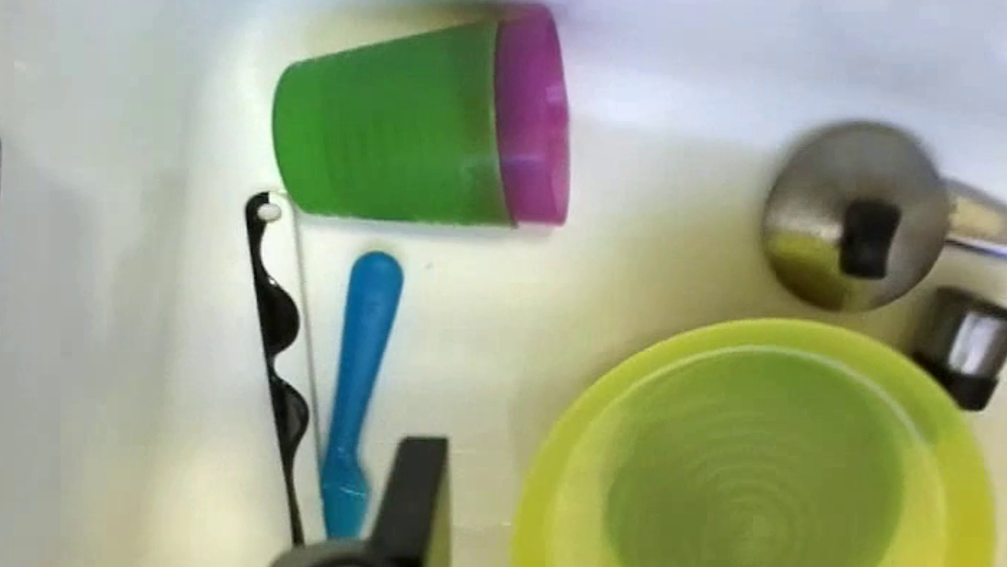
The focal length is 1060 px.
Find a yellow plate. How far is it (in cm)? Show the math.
Pixel: (756, 534)
Edges: (515, 530), (989, 505)
Size in pixels = sqrt((989 - 515)^2 + (530 - 505)^2) = 475 px
Actual size: about 17.5 cm
Depth = focal length * actual size / size in pixels = 1060 * 17.5 / 475 = 39.1 cm
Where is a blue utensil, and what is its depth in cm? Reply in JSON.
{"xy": [378, 279], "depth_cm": 44.0}
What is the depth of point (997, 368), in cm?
43.1
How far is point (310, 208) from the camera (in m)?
0.397
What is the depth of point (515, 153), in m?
0.363
